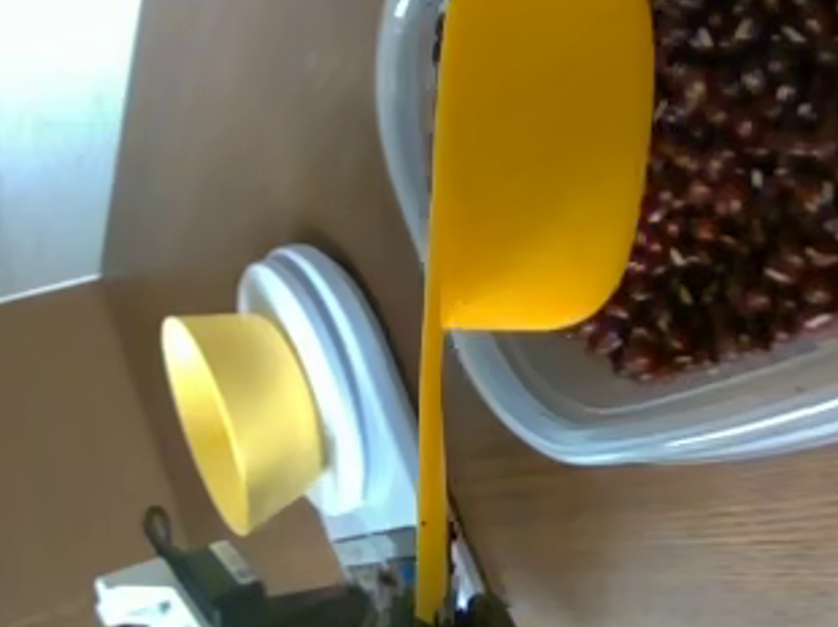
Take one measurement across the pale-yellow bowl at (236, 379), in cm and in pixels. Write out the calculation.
Real span ≈ 10.0 cm
Edge pixels: (215, 317), (279, 509)
Apparent span = √((279 - 215)² + (509 - 317)²) = 202 px
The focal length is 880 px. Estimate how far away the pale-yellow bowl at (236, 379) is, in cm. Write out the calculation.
Depth = focal length × real span / apparent span = 880 × 10.0 / 202 = 43.6 cm
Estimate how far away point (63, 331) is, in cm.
119.7
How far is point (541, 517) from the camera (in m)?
0.356
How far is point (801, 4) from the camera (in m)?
0.154
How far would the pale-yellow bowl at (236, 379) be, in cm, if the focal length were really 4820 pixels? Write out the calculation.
Depth = focal length × real span / apparent span = 4820 × 10.0 / 202 = 238.6 cm
